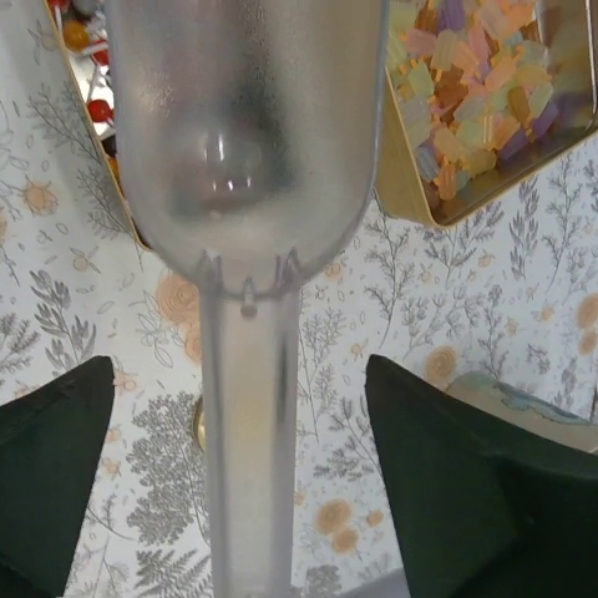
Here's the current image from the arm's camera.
In the left-right direction, the mug is displaced from the claw by 8.7 inches right.
To grasp the gold tin at 574,31, the jaws have to slide right.
Only counting the approach direction, the gold tin at 574,31 is forward of the fingertip plane by 12.6 inches.
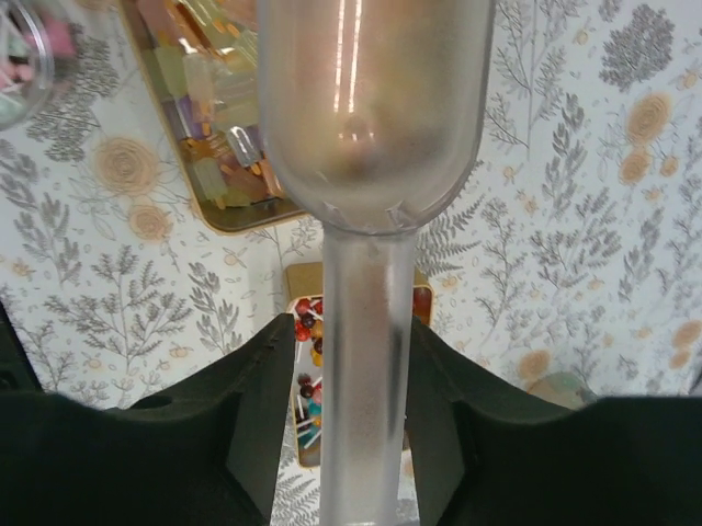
Only counting the approach direction, the scoop is forward of the fingertip plane by 0.7 inches.
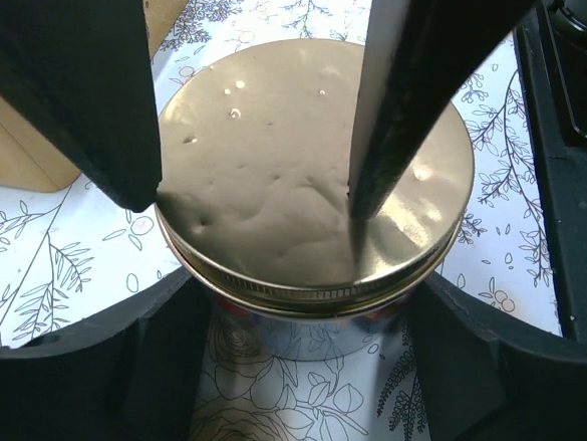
Only counting the approach direction, the tan box at 32,164 is forward of the fingertip plane by 1.4 inches.
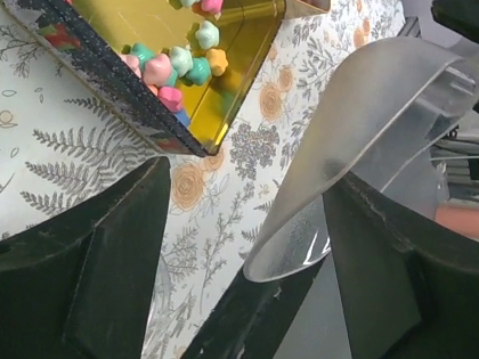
Only counting the approach direction, the lolly tin at 124,10 is forward of the fingertip plane by 7.2 inches.
